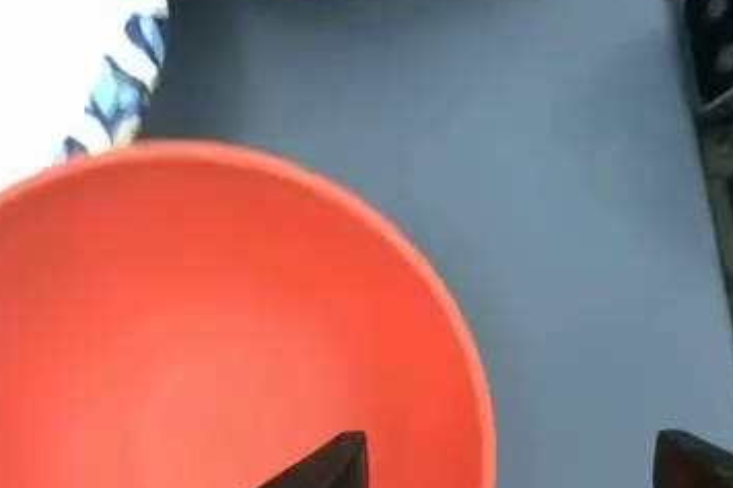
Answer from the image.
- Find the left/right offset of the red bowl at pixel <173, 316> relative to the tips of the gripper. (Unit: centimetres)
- It comes to 10.3 centimetres to the left.
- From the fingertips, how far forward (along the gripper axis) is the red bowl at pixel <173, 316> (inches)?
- 4.5 inches.
